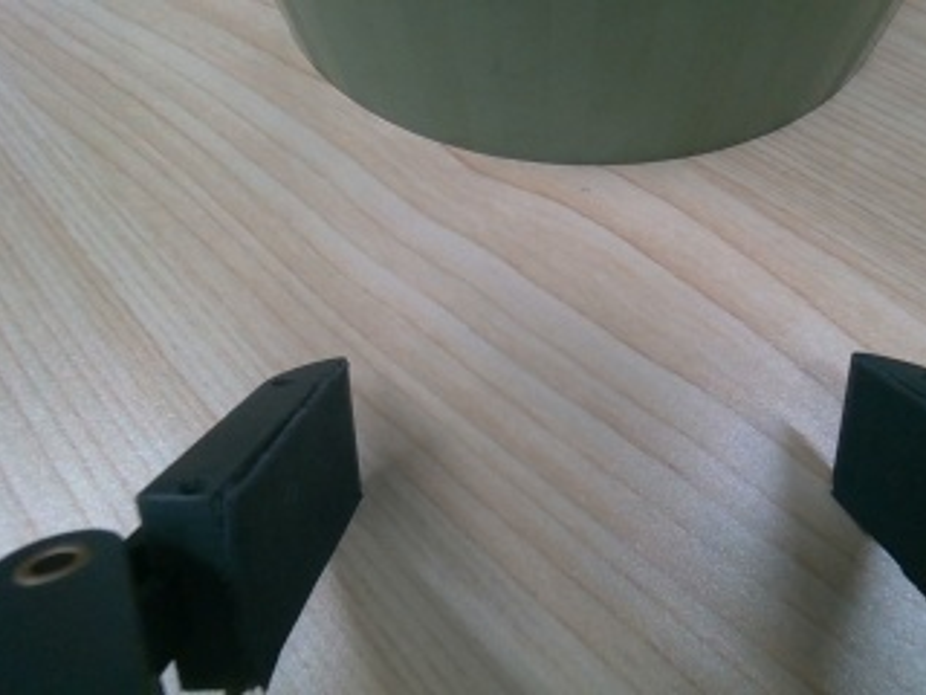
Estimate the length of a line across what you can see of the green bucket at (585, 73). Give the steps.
True size: about 11.8 cm
Opposite edges: (331, 82), (846, 82)
Size in the image = 846 - 331 = 515 px
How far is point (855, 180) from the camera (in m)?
0.13
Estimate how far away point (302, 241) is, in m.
0.13
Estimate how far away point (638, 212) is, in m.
0.13
